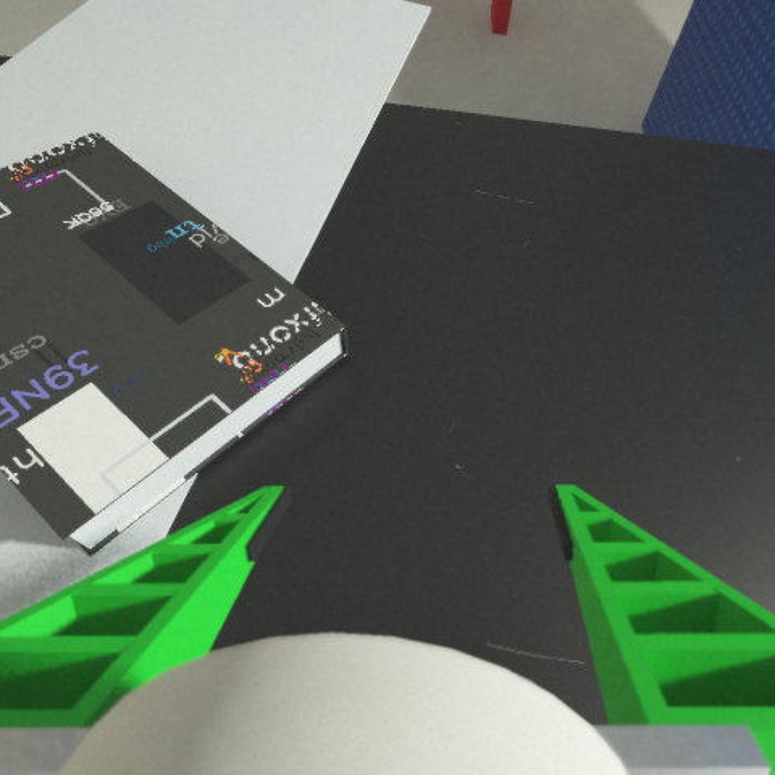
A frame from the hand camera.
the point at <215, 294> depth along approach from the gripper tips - 4.5 in
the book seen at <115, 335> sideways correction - left by 5.1 in
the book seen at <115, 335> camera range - 8.5 in
